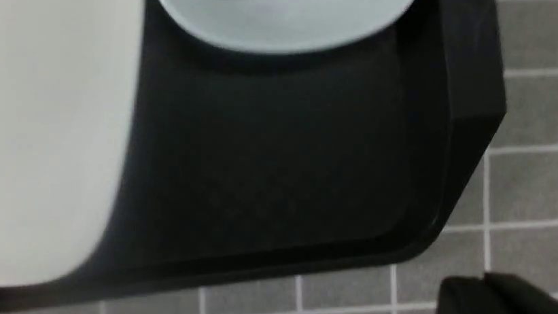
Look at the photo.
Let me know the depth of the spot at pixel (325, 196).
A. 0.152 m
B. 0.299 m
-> B
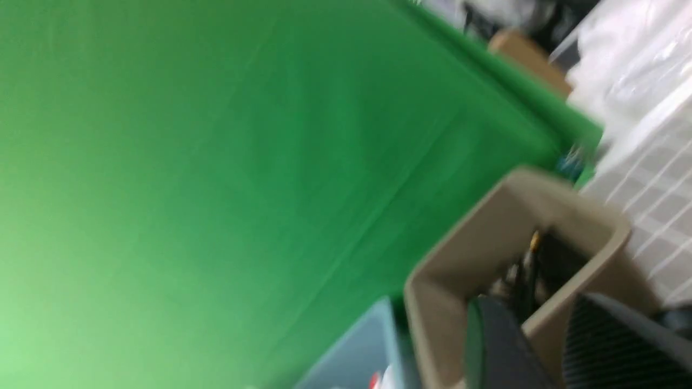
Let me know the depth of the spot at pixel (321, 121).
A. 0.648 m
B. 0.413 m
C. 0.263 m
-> A
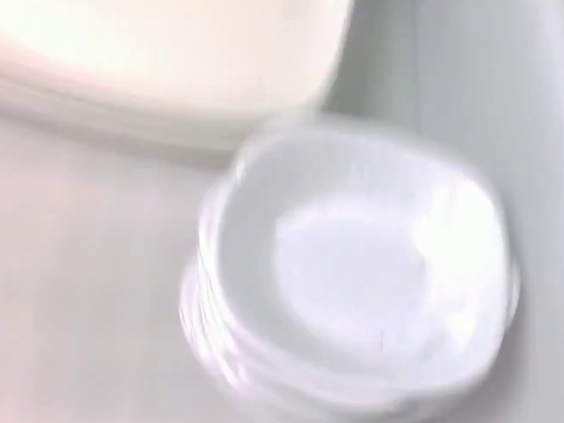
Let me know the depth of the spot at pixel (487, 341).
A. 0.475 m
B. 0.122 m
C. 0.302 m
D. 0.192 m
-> C
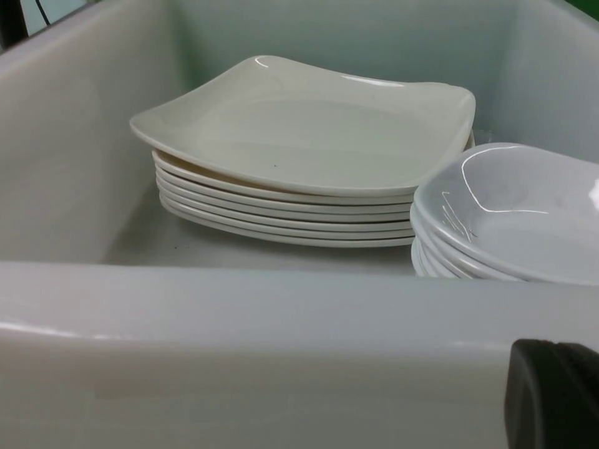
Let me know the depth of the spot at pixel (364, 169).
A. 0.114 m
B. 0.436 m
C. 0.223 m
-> B
